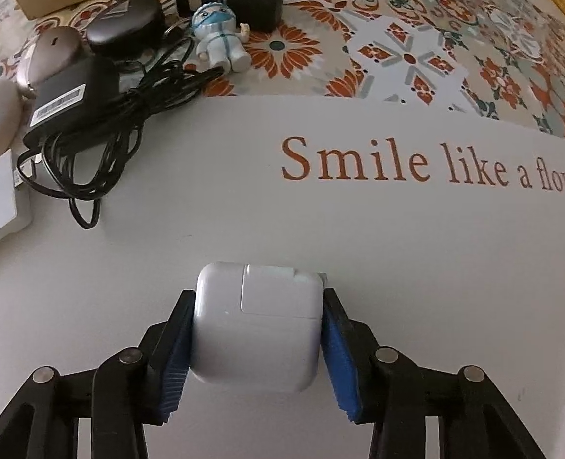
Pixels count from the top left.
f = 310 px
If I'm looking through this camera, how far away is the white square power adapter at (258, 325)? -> The depth is 9.5 cm.
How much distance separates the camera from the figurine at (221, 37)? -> Approximately 14.2 cm.
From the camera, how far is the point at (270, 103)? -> That's 15.3 cm.
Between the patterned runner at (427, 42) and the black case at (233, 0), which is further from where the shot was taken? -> Looks like the patterned runner.
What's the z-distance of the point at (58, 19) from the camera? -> Around 17.2 cm.
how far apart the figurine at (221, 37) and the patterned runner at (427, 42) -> Roughly 15.3 cm.
